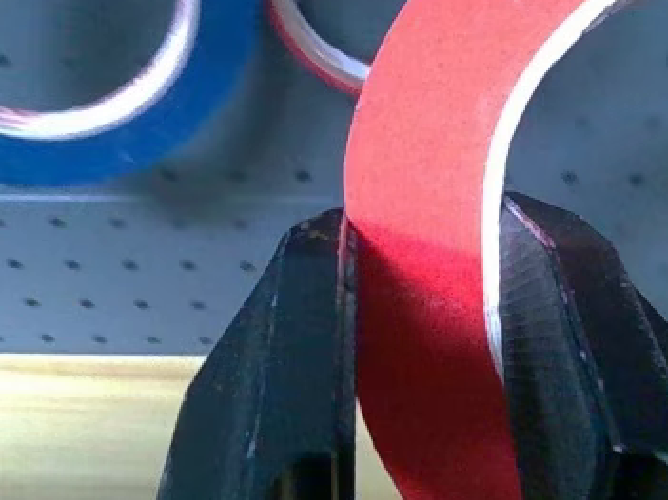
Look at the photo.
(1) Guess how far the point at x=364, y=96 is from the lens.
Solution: It's about 9.1 centimeters away.
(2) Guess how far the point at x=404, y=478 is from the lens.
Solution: It's about 9.1 centimeters away.
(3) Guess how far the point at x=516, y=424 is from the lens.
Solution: It's about 7.8 centimeters away.
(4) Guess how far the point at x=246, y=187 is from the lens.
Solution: It's about 30.5 centimeters away.
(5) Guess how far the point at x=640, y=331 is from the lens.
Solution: It's about 6.8 centimeters away.
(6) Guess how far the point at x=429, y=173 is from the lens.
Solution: It's about 8.8 centimeters away.
